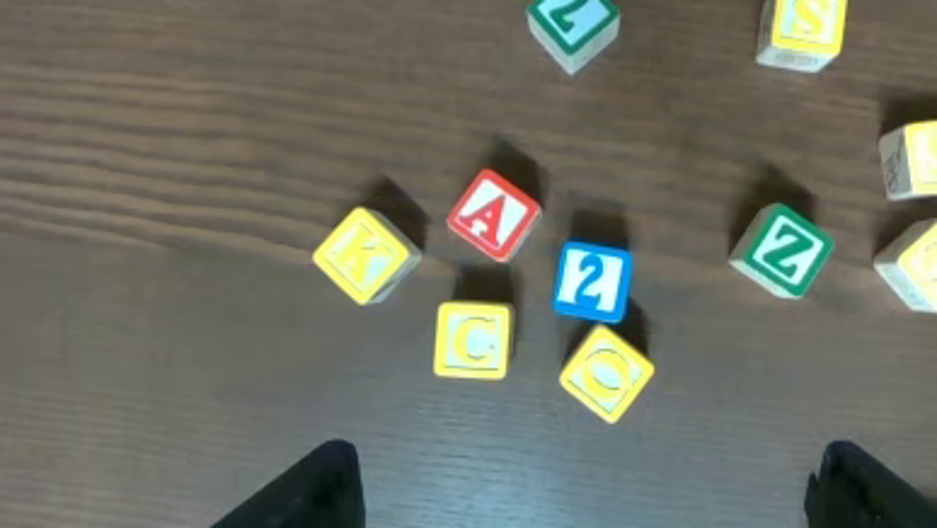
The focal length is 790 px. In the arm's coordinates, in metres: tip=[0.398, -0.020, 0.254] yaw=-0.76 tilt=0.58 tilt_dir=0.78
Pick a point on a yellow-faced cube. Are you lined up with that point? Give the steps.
Yellow-faced cube: at (608, 369)
Where the gripper would land: (565, 353)
Offset right in the image ≈ 0.018 m
Offset up in the image ≈ -0.005 m
Image right, in the arm's axes = (cos(yaw), sin(yaw)) = (cos(-0.76), sin(-0.76)) = (0.725, -0.689)
Image up, in the arm's axes = (-sin(yaw), cos(yaw)) = (0.689, 0.725)
Move = offset right × image right + offset up × image up = 0.018 × (0.725, -0.689) + (-0.005) × (0.689, 0.725) = (0.010, -0.016) m
Goal = tip + move = (0.398, -0.020) + (0.010, -0.016) = (0.408, -0.036) m
Distance to move = √(0.010² + (-0.016)²) = 0.019 m
Lined up (within 0.02 m)? 0.019 < 0.02, so yes
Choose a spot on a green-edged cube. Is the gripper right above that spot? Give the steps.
Green-edged cube: at (780, 255)
Where the gripper would land: (565, 353)
Offset right in the image ≈ 0.089 m
Offset up in the image ≈ 0.043 m
Image right, in the arm's axes = (cos(yaw), sin(yaw)) = (cos(-0.76), sin(-0.76)) = (0.725, -0.689)
Image up, in the arm's axes = (-sin(yaw), cos(yaw)) = (0.689, 0.725)
Move = offset right × image right + offset up × image up = 0.089 × (0.725, -0.689) + 0.043 × (0.689, 0.725) = (0.094, -0.030) m
Goal = tip + move = (0.398, -0.020) + (0.094, -0.030) = (0.492, -0.050) m
Distance to move = √(0.094² + (-0.030)²) = 0.099 m
Lined up (within 0.02 m)? 0.099 ≥ 0.02, so no
